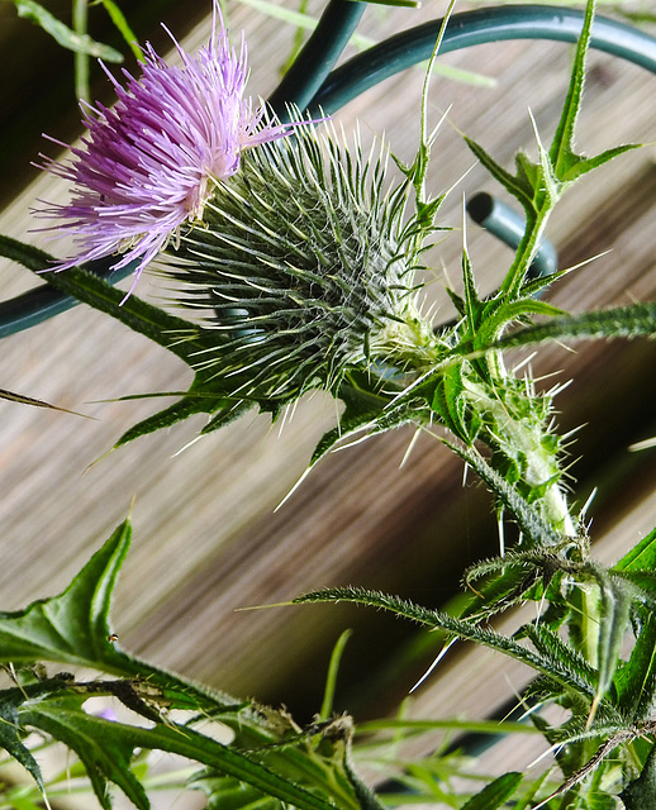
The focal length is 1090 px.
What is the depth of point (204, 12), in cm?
20.6
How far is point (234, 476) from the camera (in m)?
0.24
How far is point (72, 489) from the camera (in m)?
0.23
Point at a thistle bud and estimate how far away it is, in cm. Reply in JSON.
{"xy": [304, 271], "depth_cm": 16.6}
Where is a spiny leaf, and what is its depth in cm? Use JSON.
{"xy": [455, 630], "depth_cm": 13.0}
